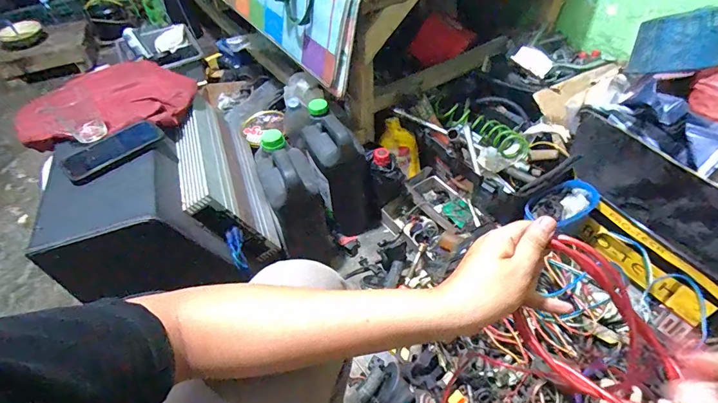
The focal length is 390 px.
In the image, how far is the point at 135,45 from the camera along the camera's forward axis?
1.64 metres

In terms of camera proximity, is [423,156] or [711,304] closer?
[711,304]

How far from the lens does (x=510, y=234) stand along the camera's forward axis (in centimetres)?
36.6

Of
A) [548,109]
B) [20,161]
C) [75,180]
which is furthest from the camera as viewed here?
[20,161]

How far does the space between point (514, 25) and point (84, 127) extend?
1.07 meters

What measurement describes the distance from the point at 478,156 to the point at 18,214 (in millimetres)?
1309

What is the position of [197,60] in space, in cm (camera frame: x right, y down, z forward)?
(-65.7, -57.3, 157.6)

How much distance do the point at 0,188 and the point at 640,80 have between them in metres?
1.75

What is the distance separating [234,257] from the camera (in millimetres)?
742

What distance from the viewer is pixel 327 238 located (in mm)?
988

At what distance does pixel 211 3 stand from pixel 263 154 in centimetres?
107.6

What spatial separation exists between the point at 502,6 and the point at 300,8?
0.56m

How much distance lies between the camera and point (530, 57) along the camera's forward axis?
1.02 meters

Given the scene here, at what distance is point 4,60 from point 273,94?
1.23 m

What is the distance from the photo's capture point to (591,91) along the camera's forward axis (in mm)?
879

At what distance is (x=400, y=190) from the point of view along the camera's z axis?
3.332 ft

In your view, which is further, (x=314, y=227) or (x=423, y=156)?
(x=423, y=156)

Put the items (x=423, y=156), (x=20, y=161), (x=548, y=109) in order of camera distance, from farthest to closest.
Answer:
(x=20, y=161) > (x=423, y=156) > (x=548, y=109)

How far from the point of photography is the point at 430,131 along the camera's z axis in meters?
1.02

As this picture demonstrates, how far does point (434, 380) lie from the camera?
28.32 inches

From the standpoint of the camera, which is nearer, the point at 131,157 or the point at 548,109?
the point at 131,157

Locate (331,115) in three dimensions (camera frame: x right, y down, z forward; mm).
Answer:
(-64, -203, 911)

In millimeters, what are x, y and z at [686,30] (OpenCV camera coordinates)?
(606, -317, 716)
